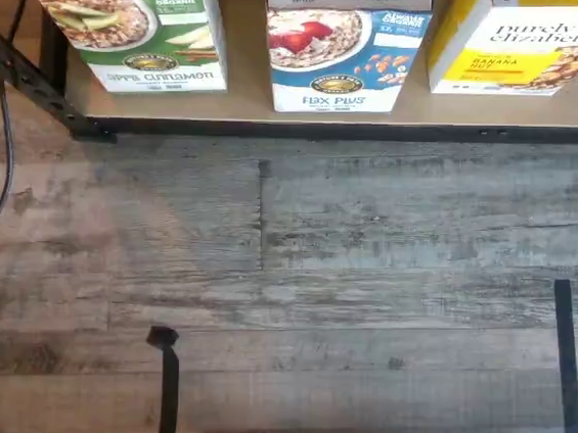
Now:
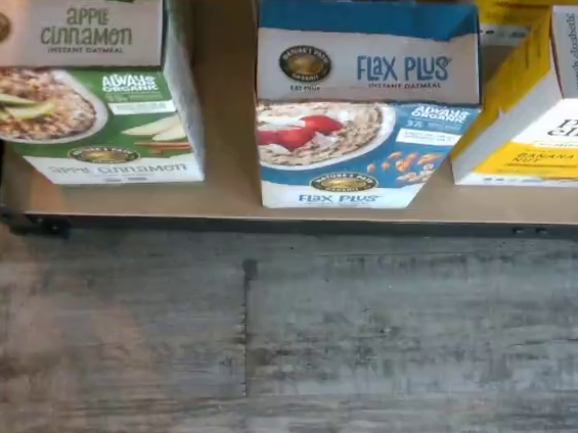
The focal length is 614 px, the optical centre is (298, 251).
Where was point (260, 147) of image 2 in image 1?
[271, 50]
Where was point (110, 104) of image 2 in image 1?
[160, 16]
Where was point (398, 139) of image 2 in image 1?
[375, 42]
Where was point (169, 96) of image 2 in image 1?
[203, 8]
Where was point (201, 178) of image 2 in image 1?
[224, 87]
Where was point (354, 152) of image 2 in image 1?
[343, 55]
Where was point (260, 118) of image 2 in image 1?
[270, 23]
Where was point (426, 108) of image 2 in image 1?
[392, 15]
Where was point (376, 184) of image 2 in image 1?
[363, 85]
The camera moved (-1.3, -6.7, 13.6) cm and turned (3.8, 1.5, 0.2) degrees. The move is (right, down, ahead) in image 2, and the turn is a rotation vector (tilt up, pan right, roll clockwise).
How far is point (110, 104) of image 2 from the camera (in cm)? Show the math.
Match in image 1: (160, 16)
Lens distortion: small
With the camera's turn undone = (160, 16) rotated by (-3.8, -1.5, -0.2) degrees = (146, 61)
Disparity in y = 61 - 104 = -43 px
Pixels from centre = 61 - 251 = -190 px
Depth = (focal length * move down - pixels from centre * move ahead) / disparity = (614 * (-6.7) - (-190) * 13.6) / (-43) = (-4113.8 - (-2584)) / (-43) = -1529.8 / (-43) = 35.6 cm
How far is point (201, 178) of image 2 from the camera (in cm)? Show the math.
Match in image 1: (224, 87)
Lens distortion: small
With the camera's turn undone = (224, 87) rotated by (-3.8, -1.5, -0.2) degrees = (208, 130)
Disparity in y = 130 - 178 = -48 px
Pixels from centre = 130 - 251 = -121 px
Depth = (focal length * move down - pixels from centre * move ahead) / disparity = (614 * (-6.7) - (-121) * 13.6) / (-48) = (-4113.8 - (-1645.6)) / (-48) = -2468.2 / (-48) = 51.4 cm
